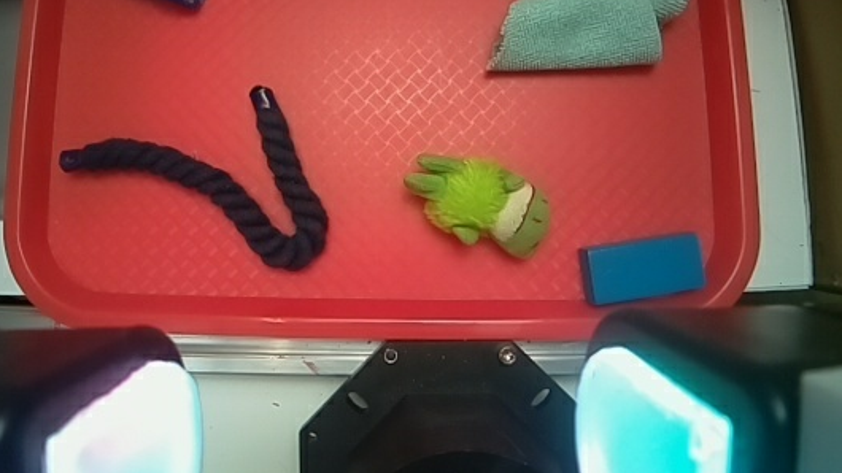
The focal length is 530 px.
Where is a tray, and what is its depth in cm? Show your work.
Pixel: (364, 313)
Edge pixels: (18, 75), (745, 75)
Size in pixels = 745 - 18 = 727 px
Actual size ~ 43.7 cm
Depth = focal length * actual size / size in pixels = 530 * 43.7 / 727 = 31.9 cm
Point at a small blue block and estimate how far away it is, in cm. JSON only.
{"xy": [644, 267], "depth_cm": 28.7}
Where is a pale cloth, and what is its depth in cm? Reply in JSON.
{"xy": [588, 13], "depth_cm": 29.5}
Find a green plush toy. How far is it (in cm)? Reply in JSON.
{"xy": [478, 202], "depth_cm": 29.0}
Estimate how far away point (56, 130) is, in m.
0.317
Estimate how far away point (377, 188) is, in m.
0.309
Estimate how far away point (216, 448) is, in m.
0.304
